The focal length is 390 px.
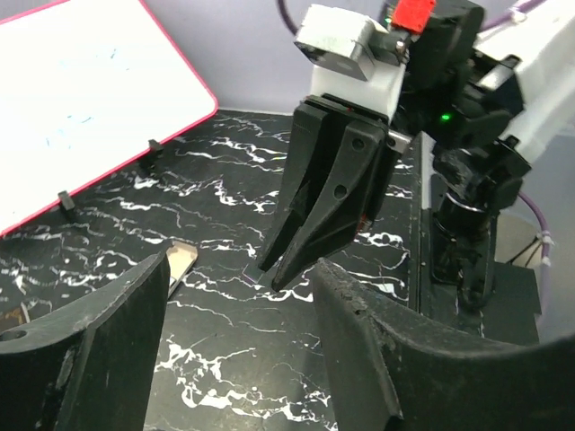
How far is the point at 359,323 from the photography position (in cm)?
9.0

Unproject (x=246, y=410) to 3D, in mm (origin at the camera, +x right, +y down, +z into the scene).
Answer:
(-41, 193, 378)

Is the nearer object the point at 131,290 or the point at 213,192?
the point at 131,290

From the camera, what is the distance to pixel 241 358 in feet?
1.362

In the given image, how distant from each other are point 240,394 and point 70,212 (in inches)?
15.21

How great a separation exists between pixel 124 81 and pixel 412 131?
1.614 ft

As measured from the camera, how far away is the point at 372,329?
0.084 meters

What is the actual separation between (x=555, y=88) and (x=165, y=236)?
1.528 ft

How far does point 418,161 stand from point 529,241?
0.196 meters

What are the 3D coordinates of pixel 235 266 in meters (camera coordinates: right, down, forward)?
(-0.068, 0.066, 0.500)

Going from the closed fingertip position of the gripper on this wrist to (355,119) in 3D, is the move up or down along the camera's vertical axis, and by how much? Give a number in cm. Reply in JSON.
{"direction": "up", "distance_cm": 7.9}

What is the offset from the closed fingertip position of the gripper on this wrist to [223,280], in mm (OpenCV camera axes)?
(-62, 63, 337)

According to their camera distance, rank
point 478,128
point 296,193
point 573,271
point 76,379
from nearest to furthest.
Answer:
point 76,379, point 296,193, point 478,128, point 573,271

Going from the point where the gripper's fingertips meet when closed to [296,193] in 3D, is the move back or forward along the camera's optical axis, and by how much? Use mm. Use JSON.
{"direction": "forward", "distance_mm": 124}

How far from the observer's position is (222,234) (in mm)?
537

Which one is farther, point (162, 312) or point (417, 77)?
point (417, 77)

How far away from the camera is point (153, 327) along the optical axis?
12.3cm

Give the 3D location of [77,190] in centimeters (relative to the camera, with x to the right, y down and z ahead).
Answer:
(-30.9, -3.7, 54.1)

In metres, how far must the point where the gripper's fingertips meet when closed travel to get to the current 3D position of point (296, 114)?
0.145

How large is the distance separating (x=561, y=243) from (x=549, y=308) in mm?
110

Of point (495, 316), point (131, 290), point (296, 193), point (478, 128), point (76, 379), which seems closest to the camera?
point (76, 379)

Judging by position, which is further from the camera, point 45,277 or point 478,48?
point 45,277

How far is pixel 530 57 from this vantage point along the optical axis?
13.23 inches

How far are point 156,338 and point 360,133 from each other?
0.172 m

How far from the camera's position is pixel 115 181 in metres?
0.616

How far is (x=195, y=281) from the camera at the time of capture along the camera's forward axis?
483 millimetres

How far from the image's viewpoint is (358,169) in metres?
0.251
